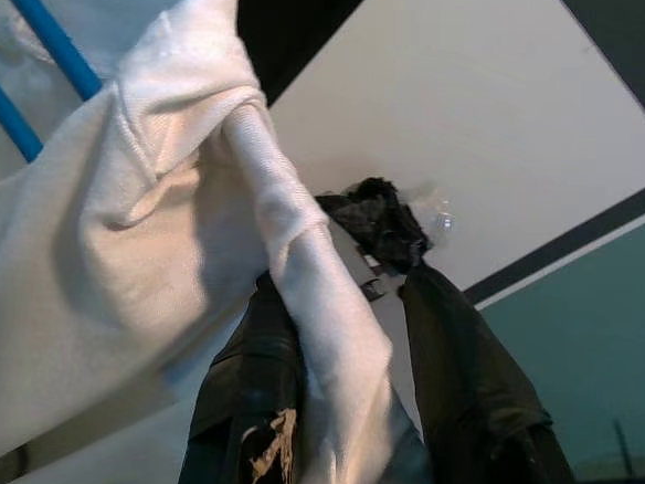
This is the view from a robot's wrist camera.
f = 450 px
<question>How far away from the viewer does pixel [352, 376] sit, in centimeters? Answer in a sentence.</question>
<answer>The camera sees pixel [352, 376] at a depth of 6.8cm.</answer>
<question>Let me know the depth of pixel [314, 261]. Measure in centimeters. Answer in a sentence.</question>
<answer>Looking through the camera, pixel [314, 261] is about 7.8cm away.</answer>
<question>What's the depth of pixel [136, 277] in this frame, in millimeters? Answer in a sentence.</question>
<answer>The distance between the lens and pixel [136, 277] is 108mm.</answer>
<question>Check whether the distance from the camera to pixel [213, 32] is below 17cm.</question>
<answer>yes</answer>
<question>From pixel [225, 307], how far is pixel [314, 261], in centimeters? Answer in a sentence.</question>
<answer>As the crow flies, pixel [225, 307] to pixel [314, 261] is 4.2cm.</answer>
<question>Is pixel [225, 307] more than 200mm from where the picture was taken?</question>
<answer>no</answer>
